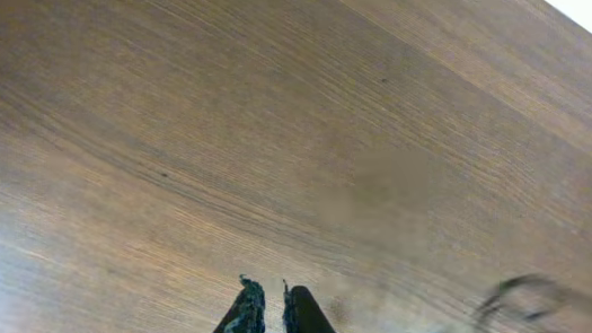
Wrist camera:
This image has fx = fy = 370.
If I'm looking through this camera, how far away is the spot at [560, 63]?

19.5 in.

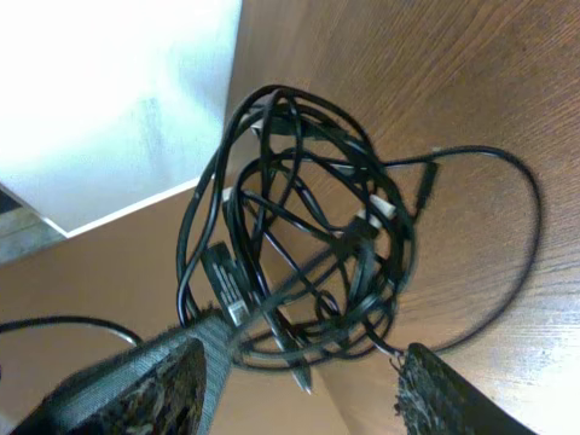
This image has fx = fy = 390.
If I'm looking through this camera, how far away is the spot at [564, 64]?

7.4 in.

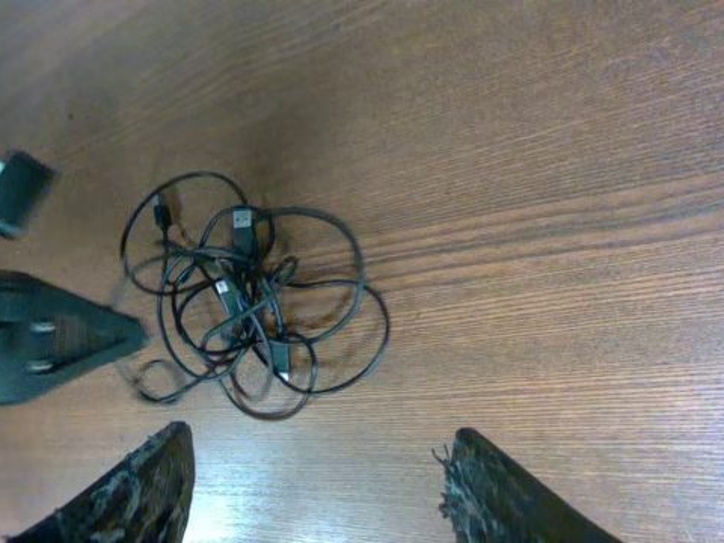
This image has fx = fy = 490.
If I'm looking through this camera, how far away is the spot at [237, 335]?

14.2 in.

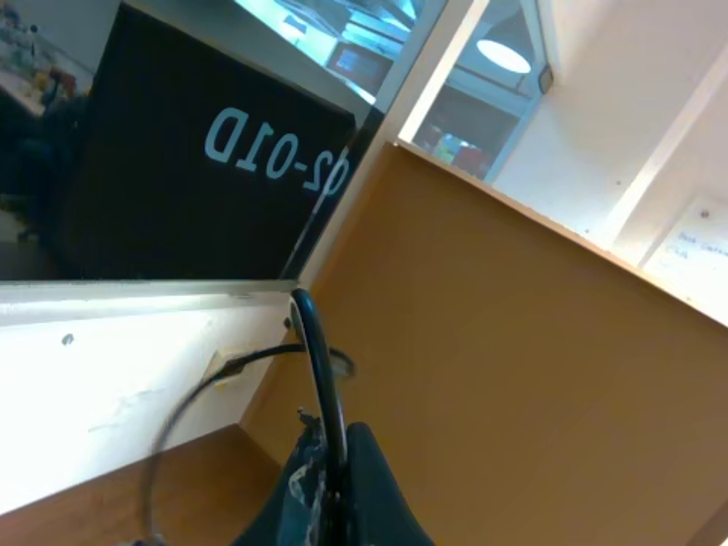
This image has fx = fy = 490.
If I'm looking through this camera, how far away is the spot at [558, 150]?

75.1 in.

